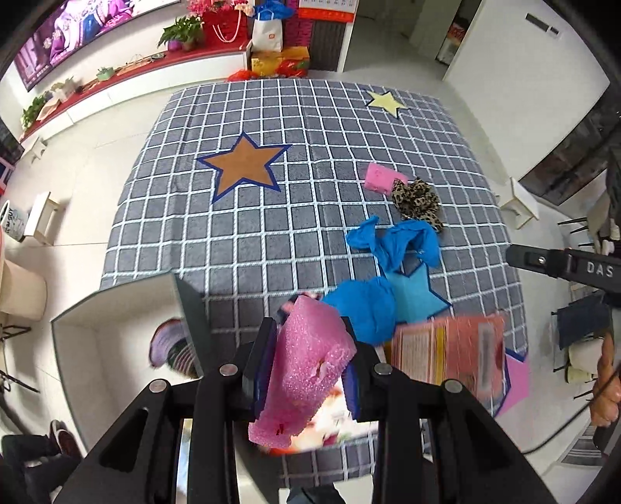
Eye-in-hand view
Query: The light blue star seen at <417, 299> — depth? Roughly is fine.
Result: The light blue star seen at <417, 299> appears at a camera distance of 32 centimetres.
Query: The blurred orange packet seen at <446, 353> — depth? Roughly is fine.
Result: The blurred orange packet seen at <446, 353> appears at a camera distance of 15 centimetres.
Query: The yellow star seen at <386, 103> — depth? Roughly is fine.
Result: The yellow star seen at <386, 103> appears at a camera distance of 46 centimetres.
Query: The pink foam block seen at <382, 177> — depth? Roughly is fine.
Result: The pink foam block seen at <382, 177> appears at a camera distance of 35 centimetres.
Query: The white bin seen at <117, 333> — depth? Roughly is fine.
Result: The white bin seen at <117, 333> appears at a camera distance of 25 centimetres.
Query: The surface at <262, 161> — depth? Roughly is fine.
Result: The surface at <262, 161> appears at a camera distance of 36 centimetres.
